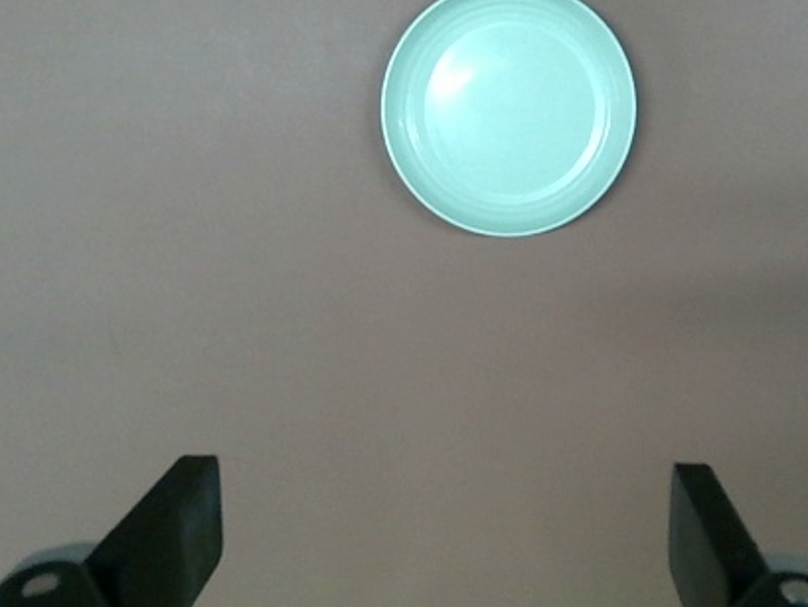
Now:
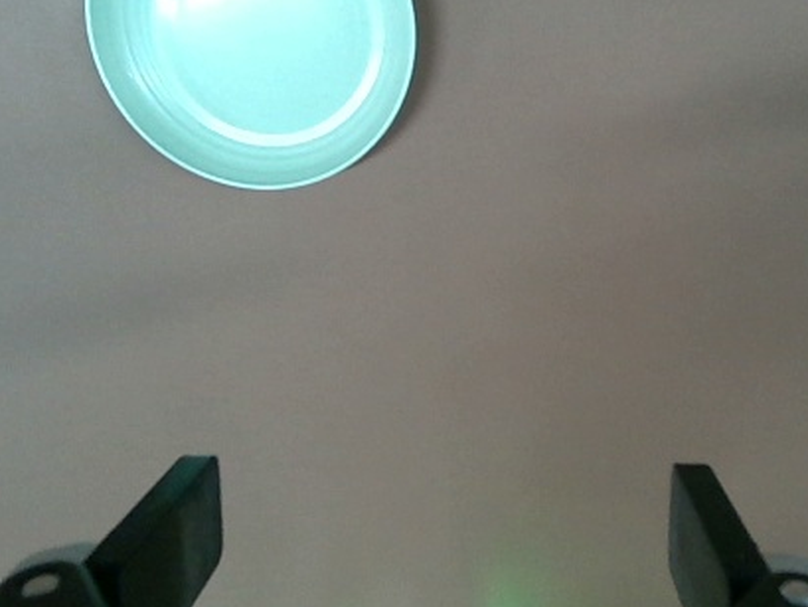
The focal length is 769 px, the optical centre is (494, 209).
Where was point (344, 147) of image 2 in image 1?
[550, 213]
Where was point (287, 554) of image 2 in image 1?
[390, 573]
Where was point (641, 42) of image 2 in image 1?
[793, 178]
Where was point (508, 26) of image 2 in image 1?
[694, 147]
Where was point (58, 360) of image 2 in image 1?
[251, 349]
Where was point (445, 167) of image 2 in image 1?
[620, 246]
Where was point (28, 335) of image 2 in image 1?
[235, 321]
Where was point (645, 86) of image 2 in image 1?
[790, 212]
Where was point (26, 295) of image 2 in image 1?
[246, 286]
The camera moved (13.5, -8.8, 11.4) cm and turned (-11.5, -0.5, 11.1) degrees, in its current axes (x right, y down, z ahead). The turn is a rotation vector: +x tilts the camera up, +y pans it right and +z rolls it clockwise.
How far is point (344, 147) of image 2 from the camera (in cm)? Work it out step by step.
Match in image 1: (550, 213)
Lens distortion: small
Without the rotation = (550, 213) rotated by (11.5, 0.5, -11.1) degrees = (543, 46)
Parallax in x = 543 - 344 = 199 px
Pixels from centre = 543 - 494 = 49 px
Depth = (focal length * move right - pixels from centre * move ahead) / parallax = (769 * 13.5 - 49 * 11.4) / 199 = (10381.5 - 558.6) / 199 = 9822.9 / 199 = 49.4 cm
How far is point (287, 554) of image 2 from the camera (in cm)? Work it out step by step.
Match in image 1: (390, 573)
Lens distortion: small
Without the rotation = (390, 573) rotated by (11.5, 0.5, -11.1) degrees = (457, 410)
Parallax in x = 457 - 287 = 170 px
Pixels from centre = 457 - 494 = -37 px
Depth = (focal length * move right - pixels from centre * move ahead) / parallax = (769 * 13.5 - (-37) * 11.4) / 170 = (10381.5 - (-421.8)) / 170 = 10803.3 / 170 = 63.5 cm
